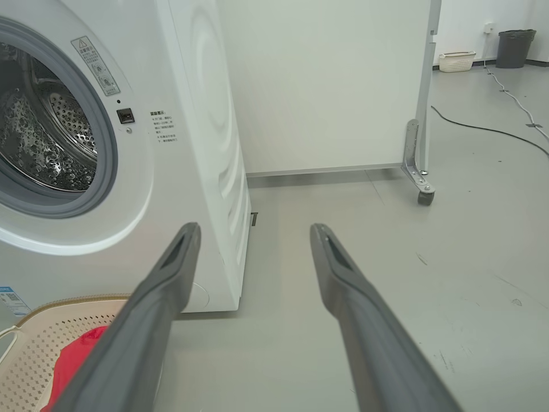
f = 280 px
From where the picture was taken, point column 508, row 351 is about 20.4 inches away.
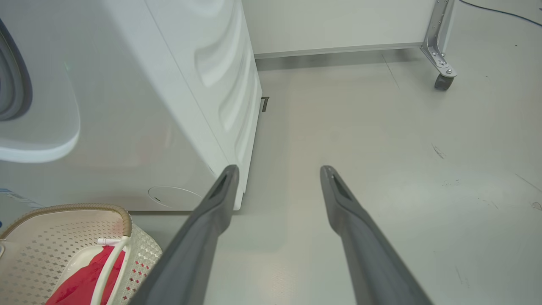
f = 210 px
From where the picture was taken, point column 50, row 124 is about 10.6 inches away.
